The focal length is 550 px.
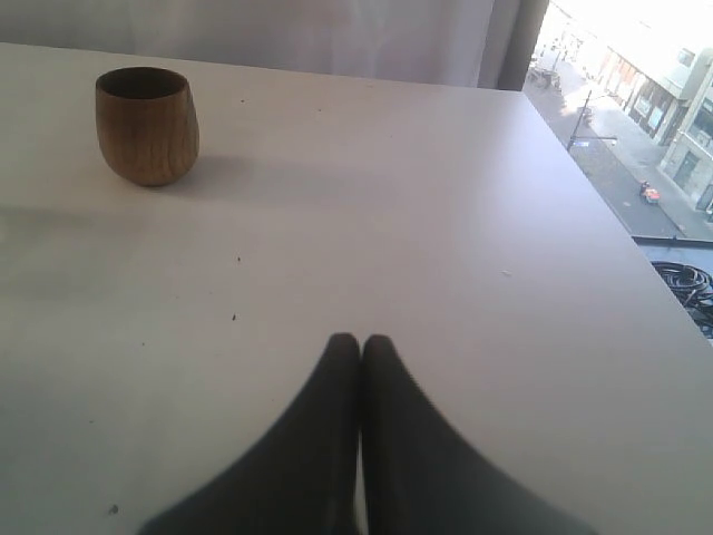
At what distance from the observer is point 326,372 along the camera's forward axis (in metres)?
0.098

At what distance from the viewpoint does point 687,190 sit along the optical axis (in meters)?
2.297

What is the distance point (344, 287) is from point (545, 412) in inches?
5.80

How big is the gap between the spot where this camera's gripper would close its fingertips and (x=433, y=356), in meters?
0.221

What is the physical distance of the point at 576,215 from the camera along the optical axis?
1.601ft

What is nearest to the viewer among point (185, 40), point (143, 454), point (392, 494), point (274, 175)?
point (392, 494)

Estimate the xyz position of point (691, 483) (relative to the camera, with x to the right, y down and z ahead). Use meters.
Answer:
(0.171, 0.122, 0.281)

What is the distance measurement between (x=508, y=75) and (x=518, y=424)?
0.643m

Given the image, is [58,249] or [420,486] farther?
[58,249]

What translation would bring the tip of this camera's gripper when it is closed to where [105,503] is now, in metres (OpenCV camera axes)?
(-0.112, 0.081, 0.124)

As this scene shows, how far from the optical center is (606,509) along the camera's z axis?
26.5 centimetres

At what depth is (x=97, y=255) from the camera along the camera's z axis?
37.9 cm

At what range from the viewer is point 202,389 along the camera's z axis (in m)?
0.298

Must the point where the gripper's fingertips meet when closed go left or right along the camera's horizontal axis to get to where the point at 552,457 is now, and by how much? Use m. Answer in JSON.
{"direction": "right", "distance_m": 0.100}

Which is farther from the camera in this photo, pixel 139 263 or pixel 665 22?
pixel 665 22

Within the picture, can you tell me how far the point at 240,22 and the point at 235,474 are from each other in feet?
2.377

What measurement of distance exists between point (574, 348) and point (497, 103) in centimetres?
42.6

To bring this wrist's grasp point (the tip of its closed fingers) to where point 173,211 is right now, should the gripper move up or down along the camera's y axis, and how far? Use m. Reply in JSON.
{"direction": "up", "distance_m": 0.059}

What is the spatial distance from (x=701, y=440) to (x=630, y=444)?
0.142 ft

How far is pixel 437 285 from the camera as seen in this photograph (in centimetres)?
38.9

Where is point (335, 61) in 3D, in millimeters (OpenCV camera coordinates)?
(-26, -246, 746)

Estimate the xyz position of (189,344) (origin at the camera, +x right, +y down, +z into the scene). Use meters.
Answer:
(-0.096, 0.059, 0.322)

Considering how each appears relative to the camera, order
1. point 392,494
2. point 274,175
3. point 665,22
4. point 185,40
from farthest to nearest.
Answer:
point 665,22 → point 185,40 → point 274,175 → point 392,494

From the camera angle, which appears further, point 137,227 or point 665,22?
point 665,22

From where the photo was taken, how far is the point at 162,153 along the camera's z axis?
0.433 m

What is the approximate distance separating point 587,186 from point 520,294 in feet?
0.665

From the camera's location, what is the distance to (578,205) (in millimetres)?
503
